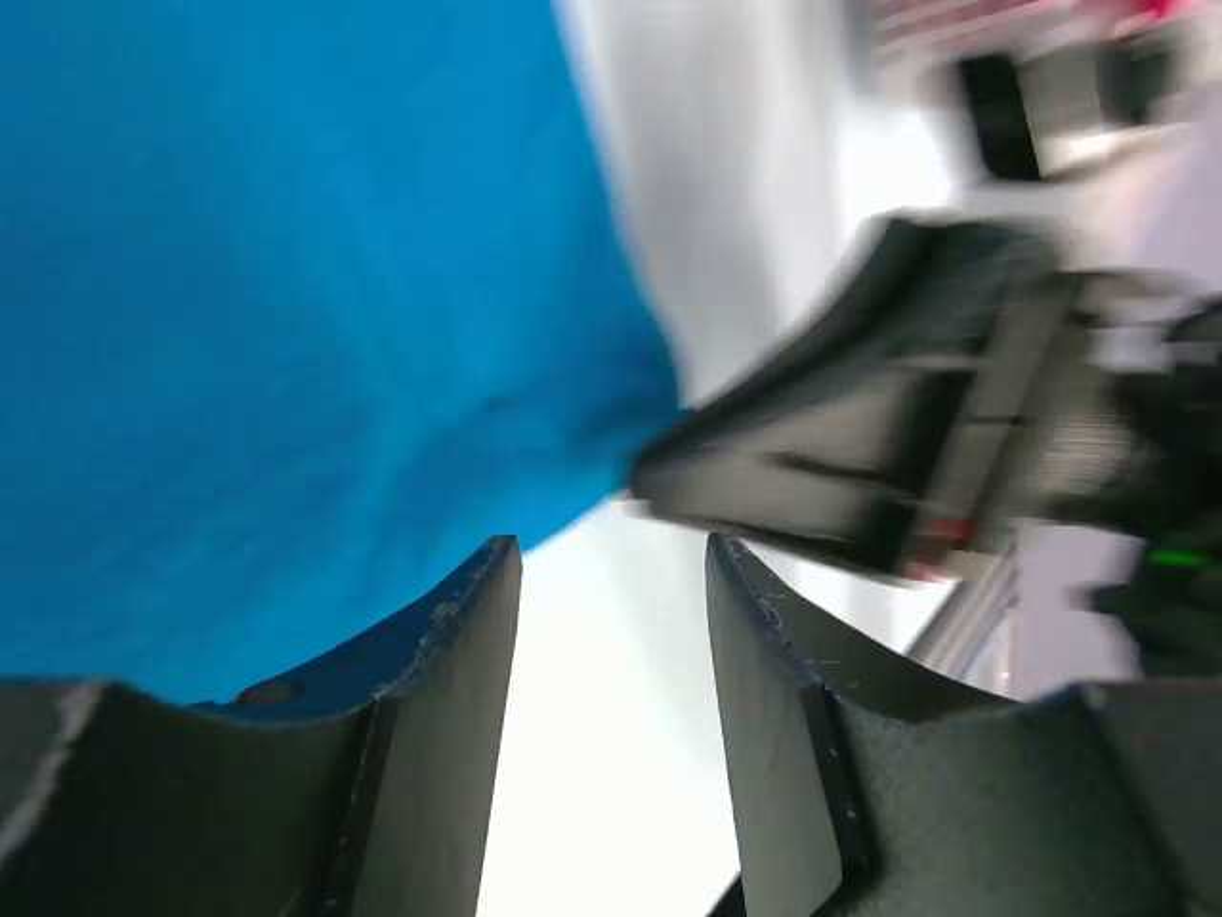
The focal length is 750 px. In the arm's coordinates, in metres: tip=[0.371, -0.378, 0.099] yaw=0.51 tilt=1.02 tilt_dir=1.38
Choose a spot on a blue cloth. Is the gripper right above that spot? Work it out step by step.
Blue cloth: pixel (287, 325)
Spot straight below the gripper: (401, 495)
Gap right in the picture ~ -0.027 m
Gap up in the picture ~ 0.045 m
Picture right, in the arm's axes = (cos(yaw), sin(yaw)) = (cos(0.51), sin(0.51)) = (0.873, 0.488)
Picture up, in the arm's axes = (-sin(yaw), cos(yaw)) = (-0.488, 0.873)
Move = gap right * picture right + gap up * picture up = -0.027 * (0.873, 0.488) + 0.045 * (-0.488, 0.873) = (-0.046, 0.026) m
New position = tip + move = (0.371, -0.378) + (-0.046, 0.026) = (0.325, -0.352) m
Distance to move = sqrt((-0.046)**2 + 0.026**2) = 0.053 m
Lined up (within 0.02 m)? 0.053 >= 0.02, so no
